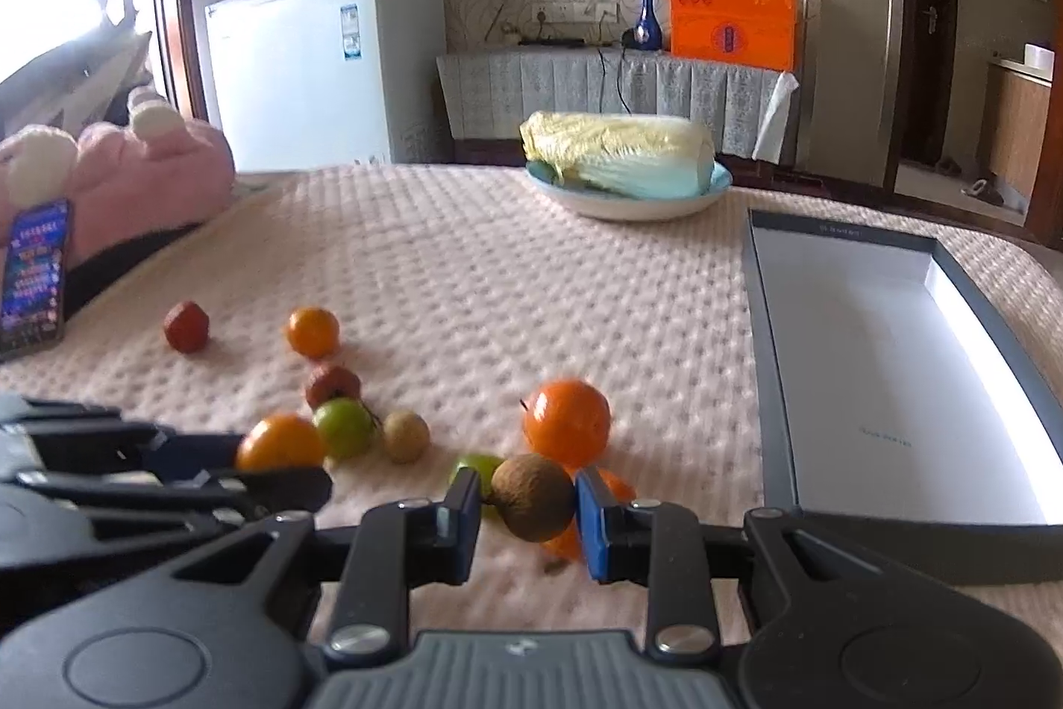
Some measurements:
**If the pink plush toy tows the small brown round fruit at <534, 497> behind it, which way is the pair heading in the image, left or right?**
left

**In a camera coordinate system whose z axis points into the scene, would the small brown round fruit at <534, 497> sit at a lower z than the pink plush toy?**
yes

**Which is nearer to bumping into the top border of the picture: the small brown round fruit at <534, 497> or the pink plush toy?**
the pink plush toy

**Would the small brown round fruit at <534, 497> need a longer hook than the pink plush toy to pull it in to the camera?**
no

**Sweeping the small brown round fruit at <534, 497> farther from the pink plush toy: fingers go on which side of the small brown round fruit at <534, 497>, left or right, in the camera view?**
left

